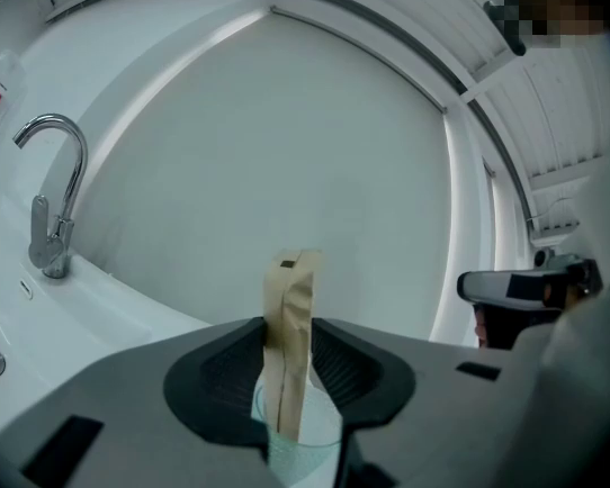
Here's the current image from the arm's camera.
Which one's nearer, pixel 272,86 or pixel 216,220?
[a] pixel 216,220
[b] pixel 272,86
[a] pixel 216,220

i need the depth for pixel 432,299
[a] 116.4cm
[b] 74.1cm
[b] 74.1cm

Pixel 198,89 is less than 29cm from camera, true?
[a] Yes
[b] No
[b] No

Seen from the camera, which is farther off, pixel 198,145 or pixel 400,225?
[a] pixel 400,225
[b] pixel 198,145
[a] pixel 400,225

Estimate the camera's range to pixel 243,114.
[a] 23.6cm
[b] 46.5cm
[b] 46.5cm

